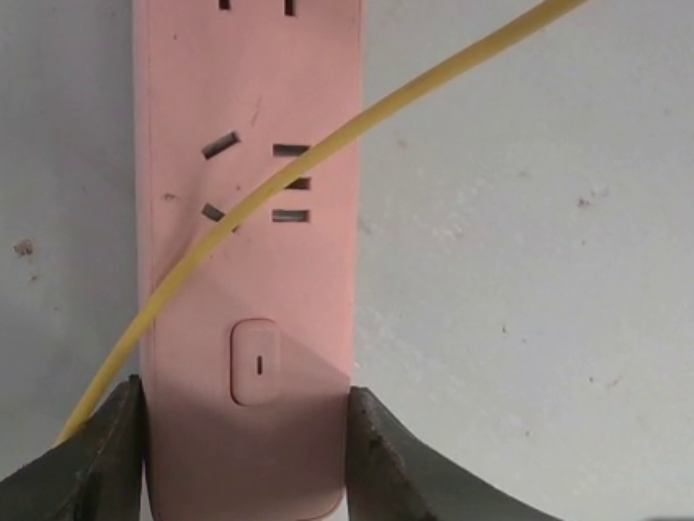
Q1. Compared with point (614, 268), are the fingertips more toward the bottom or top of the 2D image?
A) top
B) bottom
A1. B

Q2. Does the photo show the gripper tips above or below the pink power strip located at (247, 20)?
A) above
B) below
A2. B

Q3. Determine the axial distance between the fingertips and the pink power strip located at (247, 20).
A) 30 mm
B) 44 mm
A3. B

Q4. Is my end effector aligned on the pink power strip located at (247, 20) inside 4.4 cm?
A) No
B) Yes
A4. A

